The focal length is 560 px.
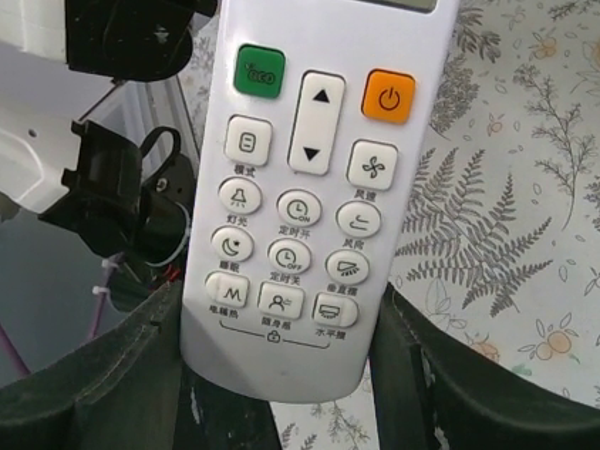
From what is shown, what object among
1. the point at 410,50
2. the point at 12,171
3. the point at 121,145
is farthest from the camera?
the point at 121,145

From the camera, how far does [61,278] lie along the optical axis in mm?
637

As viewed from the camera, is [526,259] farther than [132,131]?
No

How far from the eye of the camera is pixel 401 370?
0.287ft

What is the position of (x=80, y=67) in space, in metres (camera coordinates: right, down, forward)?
(-0.118, -0.085, 0.296)

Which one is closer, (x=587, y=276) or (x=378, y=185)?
(x=378, y=185)

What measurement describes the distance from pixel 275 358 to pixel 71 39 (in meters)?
0.222

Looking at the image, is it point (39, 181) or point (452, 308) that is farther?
point (39, 181)

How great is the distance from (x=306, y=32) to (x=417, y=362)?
0.218 ft

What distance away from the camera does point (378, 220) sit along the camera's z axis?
121 millimetres

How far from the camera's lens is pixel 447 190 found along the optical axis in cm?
39.9

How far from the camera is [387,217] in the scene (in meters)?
0.122

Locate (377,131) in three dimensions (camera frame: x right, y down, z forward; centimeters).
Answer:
(1.6, -1.9, 11.7)

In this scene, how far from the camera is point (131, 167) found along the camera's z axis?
0.455 m

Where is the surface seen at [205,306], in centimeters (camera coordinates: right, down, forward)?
(-2.1, 1.8, 12.5)

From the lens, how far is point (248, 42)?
11.3 centimetres

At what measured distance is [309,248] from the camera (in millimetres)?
125

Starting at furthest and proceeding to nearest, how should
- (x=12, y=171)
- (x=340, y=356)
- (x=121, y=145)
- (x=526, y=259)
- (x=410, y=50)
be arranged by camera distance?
(x=121, y=145), (x=12, y=171), (x=526, y=259), (x=340, y=356), (x=410, y=50)

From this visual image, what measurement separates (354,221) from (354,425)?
0.042m

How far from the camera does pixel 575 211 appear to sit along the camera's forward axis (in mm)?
344

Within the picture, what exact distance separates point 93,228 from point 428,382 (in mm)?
404

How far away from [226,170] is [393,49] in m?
0.043

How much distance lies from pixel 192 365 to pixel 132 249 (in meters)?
0.418
